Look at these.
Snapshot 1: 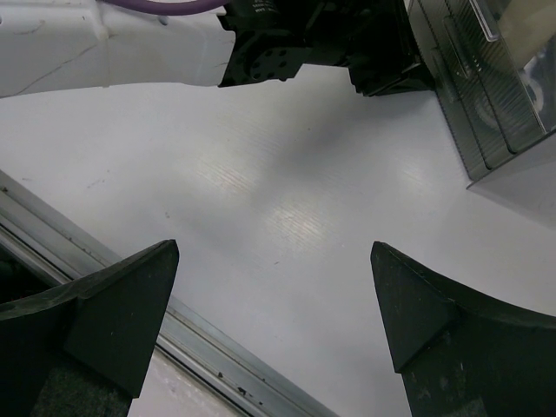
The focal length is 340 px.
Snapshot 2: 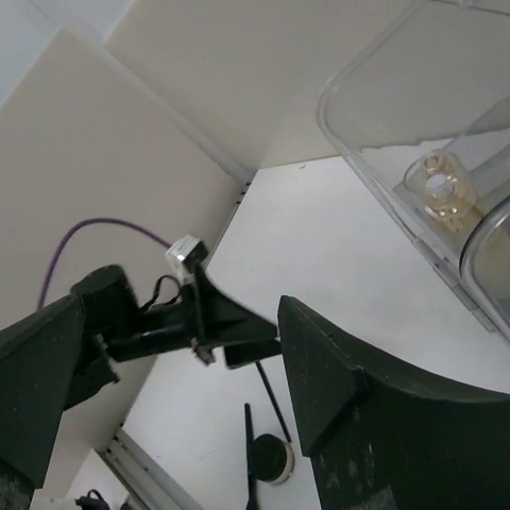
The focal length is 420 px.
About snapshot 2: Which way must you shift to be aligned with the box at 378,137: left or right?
Right, judging by the image.
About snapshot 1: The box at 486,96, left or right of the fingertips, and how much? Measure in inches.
7.5 inches right.
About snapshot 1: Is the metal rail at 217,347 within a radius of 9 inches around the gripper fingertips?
No
